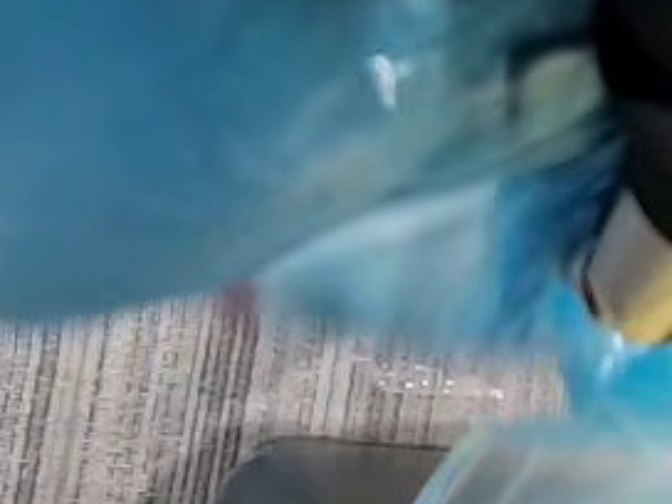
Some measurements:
Tell me how far into the scene the point at (x=601, y=359) sits, measured from the camera. Round it. Write numbers in words.
Answer: Four inches
Find the distance between the point at (x=601, y=114) and the camera. Round it. Write numbers in words.
Answer: Three inches
Which is closer: the point at (x=198, y=134), the point at (x=124, y=359)?
Answer: The point at (x=198, y=134)
How far is the point at (x=33, y=416) from where the picture was taken? Round it. Write numbers in words.
Answer: Twenty-four inches
Tell me how far into the scene the point at (x=549, y=277) sits, measured from the camera. Round it. Write numbers in words.
Answer: Four inches
Let me know the depth of the point at (x=431, y=198). Round it. Write numbers in words.
Answer: Four inches
Distance, the point at (x=431, y=198) to the point at (x=549, y=277)? Round it. Write numbers in words.
Answer: One inch
